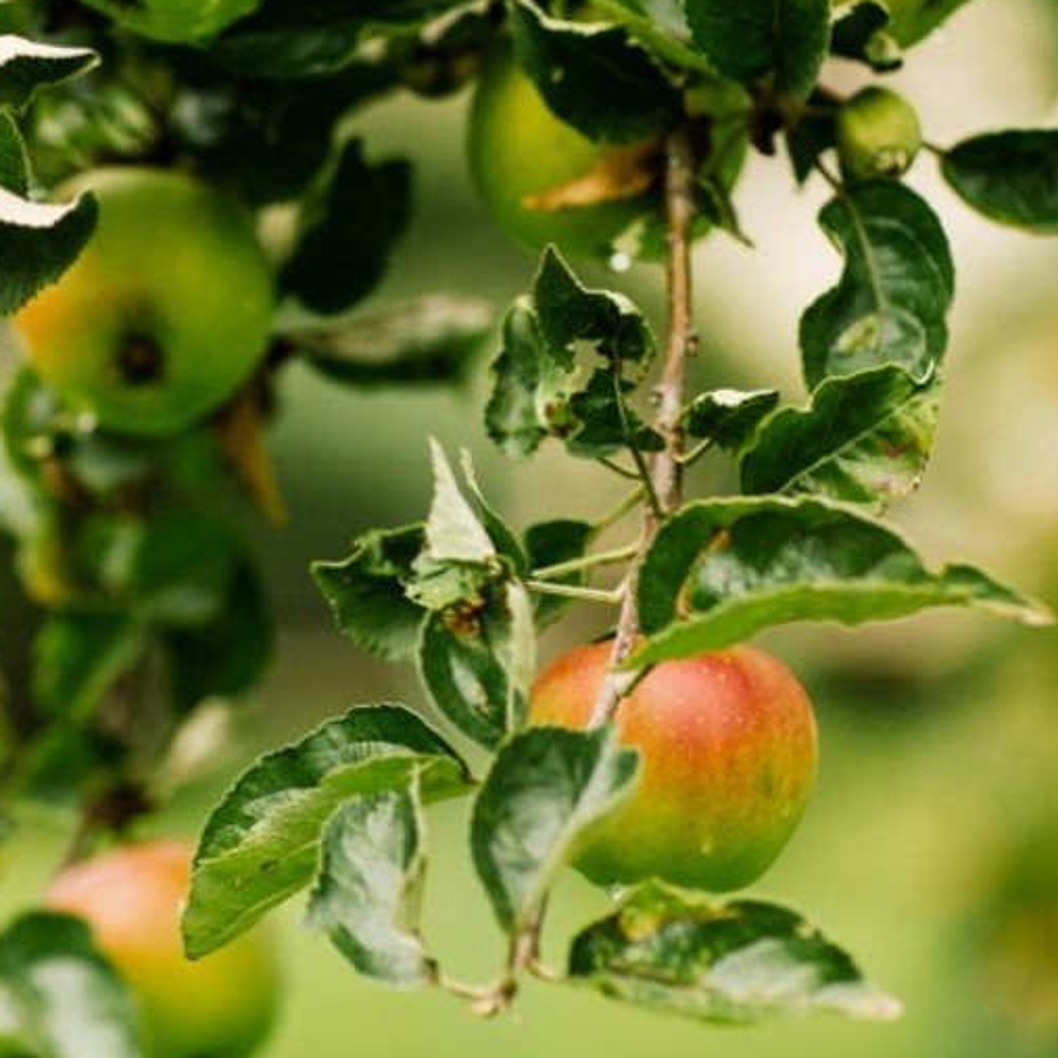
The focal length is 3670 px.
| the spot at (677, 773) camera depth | 742 mm |
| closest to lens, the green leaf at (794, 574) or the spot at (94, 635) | the green leaf at (794, 574) |
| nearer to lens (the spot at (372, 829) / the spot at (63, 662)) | the spot at (372, 829) |
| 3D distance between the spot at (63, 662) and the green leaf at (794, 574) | 442 mm |
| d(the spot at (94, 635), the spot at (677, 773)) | 384 mm |
